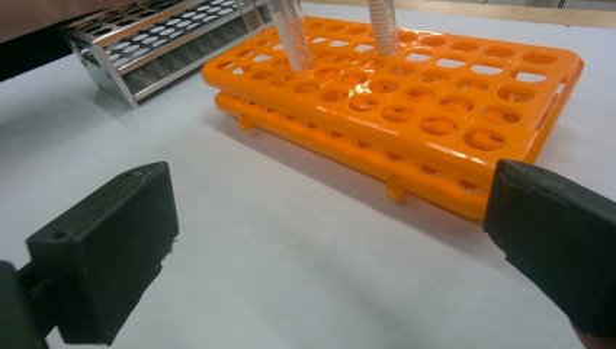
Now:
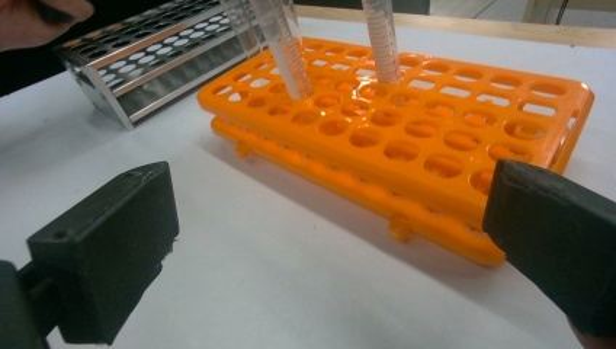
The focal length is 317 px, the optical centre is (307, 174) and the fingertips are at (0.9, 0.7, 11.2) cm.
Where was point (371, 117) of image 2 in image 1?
[370, 85]
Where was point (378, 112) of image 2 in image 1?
[377, 81]
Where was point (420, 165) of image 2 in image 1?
[417, 125]
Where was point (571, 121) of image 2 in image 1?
[560, 86]
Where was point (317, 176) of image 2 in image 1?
[318, 144]
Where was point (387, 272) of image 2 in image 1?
[384, 231]
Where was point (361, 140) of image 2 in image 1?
[361, 106]
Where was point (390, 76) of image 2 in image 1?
[388, 50]
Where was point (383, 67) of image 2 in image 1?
[382, 39]
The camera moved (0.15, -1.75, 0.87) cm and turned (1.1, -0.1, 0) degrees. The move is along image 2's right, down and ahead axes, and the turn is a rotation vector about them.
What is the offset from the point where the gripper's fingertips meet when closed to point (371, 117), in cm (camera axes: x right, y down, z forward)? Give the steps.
In image 1: (370, 85)
Lens distortion: small
Without the rotation = (370, 85) rotated by (-1.1, 0.1, 0) degrees = (370, 92)
Shift in y = 92 − 117 = -25 px
Pixels from centre = 92 − 174 = -82 px
Depth = (focal length × move down − pixels from centre × move ahead) ÷ shift = (317 × (-1.75) − (-82) × 0.87) ÷ (-25) = (-554.75 − (-71.34)) ÷ (-25) = -483.41 ÷ (-25) = 19.3 cm
Right of the camera = (x − centre x) × depth ÷ focal length = (371 − 307) × 19.3 ÷ 317 = 3.9 cm
Down from the camera = (y − centre y) × depth ÷ focal length = (117 − 174) × 19.3 ÷ 317 = -3.5 cm
From the fingertips = (right, down, depth) − fingertips = (3.9, -3.5, 19.3) − (0.9, 0.7, 11.2) = (3.0, -4.2, 8.1) cm
Would closing now pinch that exact spot? no
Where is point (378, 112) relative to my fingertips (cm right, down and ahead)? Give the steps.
In image 1: (377, 81)
Lens distortion: small
Without the rotation = (377, 81) rotated by (-1.1, 0.1, 0) degrees = (377, 88)
Shift in y = 88 − 112 = -24 px
Pixels from centre = 88 − 174 = -86 px
Depth = (focal length × move down − pixels from centre × move ahead) ÷ shift = (317 × (-1.75) − (-86) × 0.87) ÷ (-24) = (-554.75 − (-74.82)) ÷ (-24) = -479.93 ÷ (-24) = 20.0 cm
Right of the camera = (x − centre x) × depth ÷ focal length = (378 − 307) × 20.0 ÷ 317 = 4.5 cm
Down from the camera = (y − centre y) × depth ÷ focal length = (112 − 174) × 20.0 ÷ 317 = -3.9 cm
From the fingertips = (right, down, depth) − fingertips = (4.5, -3.9, 20.0) − (0.9, 0.7, 11.2) = (3.6, -4.6, 8.8) cm
Would closing now pinch that exact spot? no
